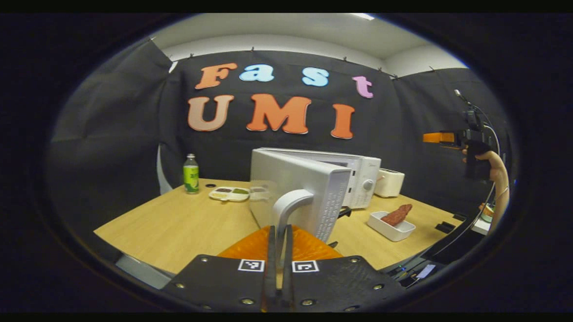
Farther one, point 345,247 or point 276,74? Answer: point 276,74
Compare point 172,138 with point 223,261: which one is closer to the camera? Answer: point 223,261
distance camera point 186,133
Use centimeters. Answer: 91.1
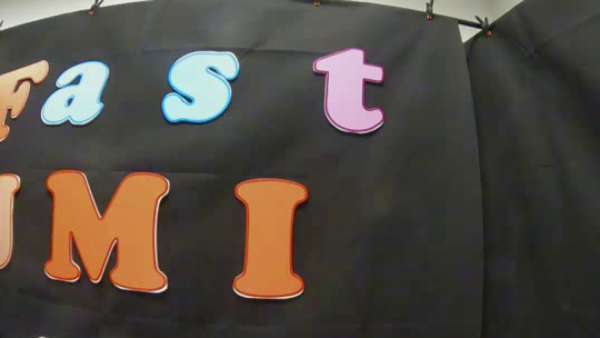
distance camera point 536,38
Use centimeters. Answer: 76.7
